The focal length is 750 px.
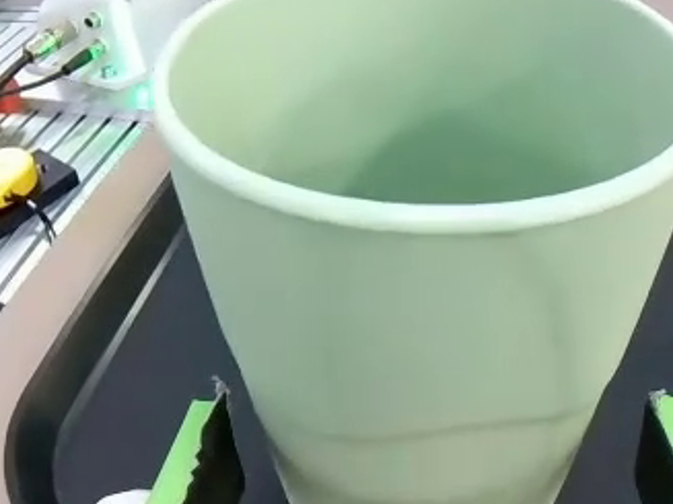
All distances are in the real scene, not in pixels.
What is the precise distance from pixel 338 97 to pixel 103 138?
21.79 inches

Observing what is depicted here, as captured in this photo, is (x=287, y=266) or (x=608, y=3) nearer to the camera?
(x=287, y=266)

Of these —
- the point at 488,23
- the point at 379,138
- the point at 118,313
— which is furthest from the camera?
the point at 118,313

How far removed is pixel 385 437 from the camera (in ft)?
0.374

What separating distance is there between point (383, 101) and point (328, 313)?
0.076m

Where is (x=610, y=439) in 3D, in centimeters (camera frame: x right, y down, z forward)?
(9.1, 6.5, 23.6)

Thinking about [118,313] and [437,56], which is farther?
[118,313]

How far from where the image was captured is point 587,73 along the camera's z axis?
0.133m

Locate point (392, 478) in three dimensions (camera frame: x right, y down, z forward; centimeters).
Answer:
(0.9, 3.9, 12.3)

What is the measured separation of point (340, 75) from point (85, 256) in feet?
0.687

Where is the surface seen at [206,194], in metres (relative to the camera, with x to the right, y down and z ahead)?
(-0.017, -0.007, 0.094)

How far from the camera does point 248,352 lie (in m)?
0.120

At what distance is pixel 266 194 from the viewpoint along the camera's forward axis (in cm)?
8.6

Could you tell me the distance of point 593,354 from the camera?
10.5cm

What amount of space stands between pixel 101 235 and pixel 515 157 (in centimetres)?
22.9

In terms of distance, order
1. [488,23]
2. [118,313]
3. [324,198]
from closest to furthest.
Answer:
1. [324,198]
2. [488,23]
3. [118,313]

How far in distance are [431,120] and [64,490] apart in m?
0.174

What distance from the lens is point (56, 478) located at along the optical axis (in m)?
0.237

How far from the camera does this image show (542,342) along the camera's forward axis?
0.097 meters

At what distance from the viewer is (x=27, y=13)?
89.5 centimetres

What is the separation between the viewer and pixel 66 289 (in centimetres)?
30.9

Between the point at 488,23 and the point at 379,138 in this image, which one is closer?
the point at 488,23

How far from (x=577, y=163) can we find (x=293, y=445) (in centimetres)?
7.8
